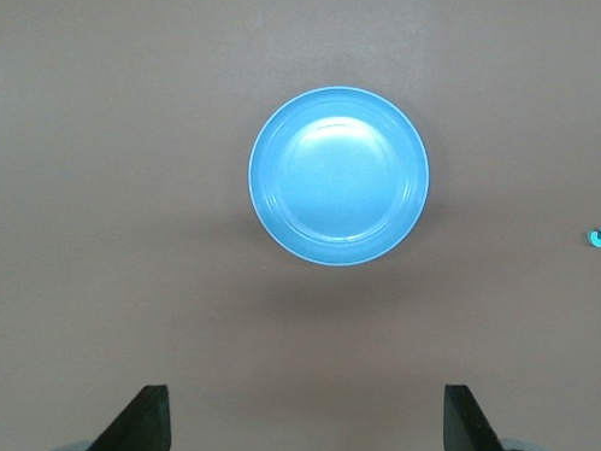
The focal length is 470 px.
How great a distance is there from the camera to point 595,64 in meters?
0.484

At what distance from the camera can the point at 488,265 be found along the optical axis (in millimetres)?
543

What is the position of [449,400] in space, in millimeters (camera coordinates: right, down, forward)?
(45, 52, 136)

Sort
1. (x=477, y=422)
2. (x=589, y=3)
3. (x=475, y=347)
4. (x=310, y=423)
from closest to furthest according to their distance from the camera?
(x=477, y=422) < (x=589, y=3) < (x=475, y=347) < (x=310, y=423)

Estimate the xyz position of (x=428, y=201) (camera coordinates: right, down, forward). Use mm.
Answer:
(149, -27, 533)

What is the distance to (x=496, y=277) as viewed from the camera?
54.5cm

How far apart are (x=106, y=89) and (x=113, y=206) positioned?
0.133 metres

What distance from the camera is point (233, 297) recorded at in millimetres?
578

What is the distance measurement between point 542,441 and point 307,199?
44.2cm

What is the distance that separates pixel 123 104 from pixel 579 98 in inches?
20.13

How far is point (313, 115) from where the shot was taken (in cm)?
51.7

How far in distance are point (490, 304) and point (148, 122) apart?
0.455 m

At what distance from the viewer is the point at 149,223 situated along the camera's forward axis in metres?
0.567

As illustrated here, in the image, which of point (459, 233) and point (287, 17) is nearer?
point (287, 17)

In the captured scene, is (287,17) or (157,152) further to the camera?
(157,152)

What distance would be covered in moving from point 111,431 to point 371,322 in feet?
1.545

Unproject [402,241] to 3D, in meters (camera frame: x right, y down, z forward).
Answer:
(0.122, 0.019, 0.546)

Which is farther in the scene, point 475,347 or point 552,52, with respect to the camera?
point 475,347

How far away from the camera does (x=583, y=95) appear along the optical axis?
19.36 inches

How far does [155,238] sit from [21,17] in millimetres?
279

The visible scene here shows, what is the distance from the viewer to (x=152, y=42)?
52.0 centimetres

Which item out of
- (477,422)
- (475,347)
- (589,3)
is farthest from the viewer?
(475,347)

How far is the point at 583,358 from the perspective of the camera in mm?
557
